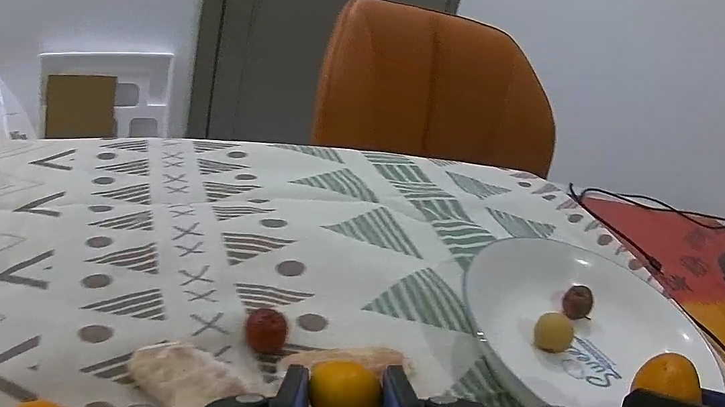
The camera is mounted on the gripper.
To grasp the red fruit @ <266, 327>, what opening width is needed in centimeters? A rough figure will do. 2 cm or so.
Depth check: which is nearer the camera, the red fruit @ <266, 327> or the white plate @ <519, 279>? The red fruit is closer.
